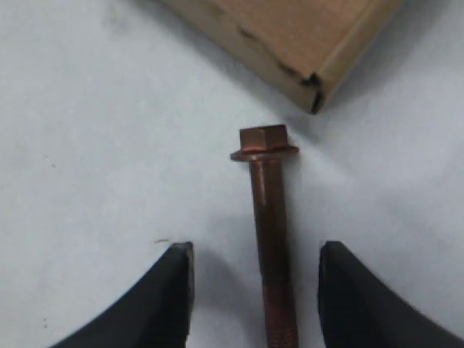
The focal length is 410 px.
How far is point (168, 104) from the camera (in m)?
0.131
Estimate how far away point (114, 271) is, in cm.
13.4
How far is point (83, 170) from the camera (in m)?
0.134
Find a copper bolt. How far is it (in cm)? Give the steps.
Position in the image: (270, 254)
Opposite edges: (264, 126), (265, 327)
Apparent size = √((265 − 264)² + (327 − 126)²) = 201 px
True size ≈ 6.2 cm
Distance from the camera = focal length × true size / apparent size = 410 × 6.2 / 201 = 12.6 cm
